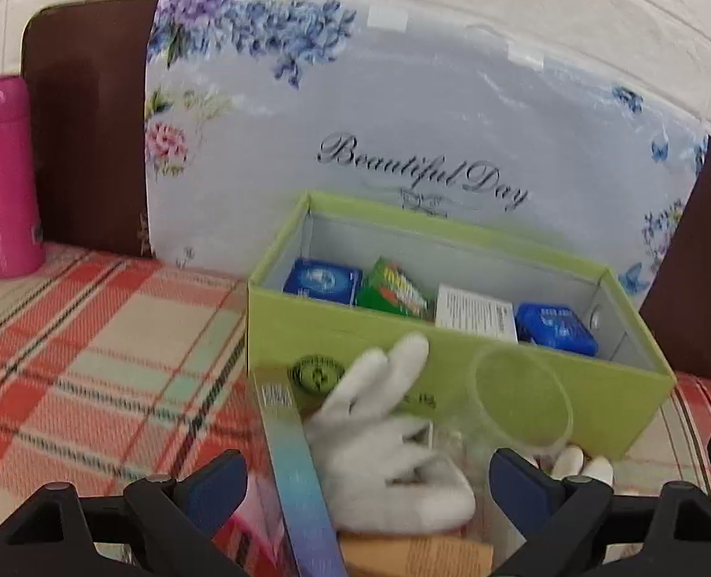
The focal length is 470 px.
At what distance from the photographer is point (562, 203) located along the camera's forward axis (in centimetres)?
35.9

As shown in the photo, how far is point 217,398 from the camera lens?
290 millimetres

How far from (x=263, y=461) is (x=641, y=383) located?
230 mm

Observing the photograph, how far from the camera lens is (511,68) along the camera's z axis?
311mm

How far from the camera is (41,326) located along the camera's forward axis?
1.028 feet

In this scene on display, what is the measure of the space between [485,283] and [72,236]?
41.9 cm

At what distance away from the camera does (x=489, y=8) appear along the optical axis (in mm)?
309

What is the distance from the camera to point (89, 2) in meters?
0.310

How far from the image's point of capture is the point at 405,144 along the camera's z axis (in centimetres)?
35.2

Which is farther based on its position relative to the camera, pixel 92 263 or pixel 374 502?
pixel 92 263

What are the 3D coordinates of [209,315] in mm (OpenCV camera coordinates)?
(-118, 20, 362)

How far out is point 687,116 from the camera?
31.6cm

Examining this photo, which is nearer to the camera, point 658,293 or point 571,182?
point 571,182

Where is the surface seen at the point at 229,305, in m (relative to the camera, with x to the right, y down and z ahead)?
(-0.105, 0.013, 0.378)

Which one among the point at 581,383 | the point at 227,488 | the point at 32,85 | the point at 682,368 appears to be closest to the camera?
the point at 227,488

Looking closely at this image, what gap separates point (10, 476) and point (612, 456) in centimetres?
40.7

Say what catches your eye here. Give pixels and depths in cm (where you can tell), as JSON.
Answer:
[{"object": "green floral box", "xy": [396, 295], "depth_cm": 34.4}, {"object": "white glove", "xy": [386, 443], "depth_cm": 24.2}, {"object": "floral board", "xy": [425, 137], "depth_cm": 34.7}, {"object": "blue box", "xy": [322, 282], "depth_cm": 35.9}, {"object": "long pastel box", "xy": [302, 481], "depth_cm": 20.5}, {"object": "clear cup", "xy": [521, 408]}]

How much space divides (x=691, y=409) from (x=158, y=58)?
579 millimetres
